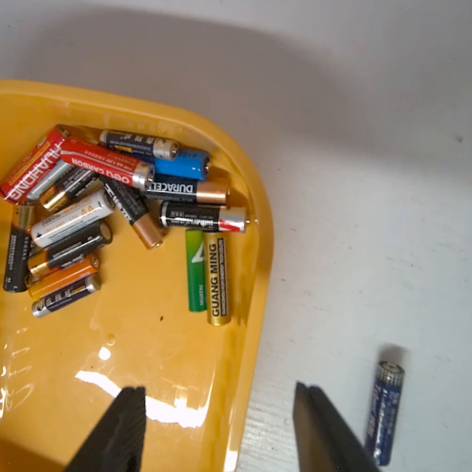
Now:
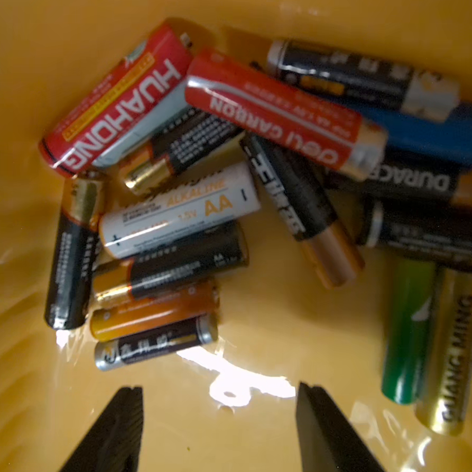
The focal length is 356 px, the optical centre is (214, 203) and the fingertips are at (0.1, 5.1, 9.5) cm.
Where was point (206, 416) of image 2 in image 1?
[95, 338]
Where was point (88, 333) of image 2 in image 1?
[27, 295]
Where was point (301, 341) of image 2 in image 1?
[141, 283]
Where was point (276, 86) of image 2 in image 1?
[100, 151]
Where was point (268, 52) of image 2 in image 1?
[100, 136]
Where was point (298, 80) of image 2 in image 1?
[114, 147]
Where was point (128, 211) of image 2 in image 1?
[45, 220]
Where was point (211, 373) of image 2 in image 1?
[96, 311]
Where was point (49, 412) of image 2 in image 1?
[3, 351]
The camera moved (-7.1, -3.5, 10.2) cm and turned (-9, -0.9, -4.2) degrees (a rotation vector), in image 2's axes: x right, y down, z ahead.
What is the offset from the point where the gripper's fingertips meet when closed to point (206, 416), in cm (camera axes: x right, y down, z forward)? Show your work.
Match in image 1: (95, 338)
Lens distortion: small
Without the rotation = (95, 338) rotated by (9, 0.9, 4.2) degrees = (99, 268)
Parallax in y = 268 - 416 = -148 px
Pixels from centre = 268 - 203 = 65 px
Depth = (focal length * move down - pixels from centre * move ahead) / parallax = (356 * (-3.5) - 65 * 10.2) / (-148) = (-1246 - 663) / (-148) = -1909 / (-148) = 12.9 cm
Right of the camera ~ -0.3 cm
Down from the camera ~ 7.2 cm
From the fingertips = (right, down, depth) - fingertips = (-0.3, 7.2, 12.9) - (0.1, 5.1, 9.5) = (-0.4, 2.1, 3.4) cm
Is that point where the fingertips would close? no
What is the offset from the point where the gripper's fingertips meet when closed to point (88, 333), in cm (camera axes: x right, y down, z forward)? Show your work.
Match in image 1: (27, 295)
Lens distortion: small
Without the rotation = (27, 295) rotated by (9, 0.9, 4.2) degrees = (35, 224)
Parallax in y = 224 - 333 = -109 px
Pixels from centre = 224 - 203 = 21 px
Depth = (focal length * move down - pixels from centre * move ahead) / parallax = (356 * (-3.5) - 21 * 10.2) / (-109) = (-1246 - 214.2) / (-109) = -1460.2 / (-109) = 13.4 cm
Right of the camera ~ -4.8 cm
Down from the camera ~ 4.6 cm
From the fingertips = (right, down, depth) - fingertips = (-4.8, 4.6, 13.4) - (0.1, 5.1, 9.5) = (-4.9, -0.5, 3.9) cm
Is that point where the fingertips would close? no
